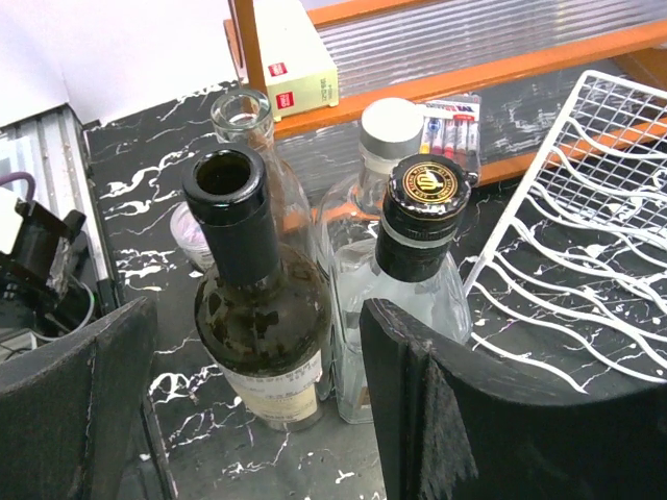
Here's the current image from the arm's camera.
Input: In a mirrored, selfie-style preview of this shot, which way from the dark cap at (427, 186) is the bottle at (262, 307): left or right?
Output: right
Input: If you spun the picture half a turn, which of the bottle at (262, 307) or the dark cap at (427, 186) would sit lower in the frame?
Output: the dark cap
Input: Which sits closer to the frame's right border: the bottle at (262, 307) or the dark cap at (427, 186)?
Output: the dark cap
Input: Suppose you list the objects from nearest to farthest relative to the camera. Is the dark cap at (427, 186) listed later than the silver cap at (391, 124)?
Output: no
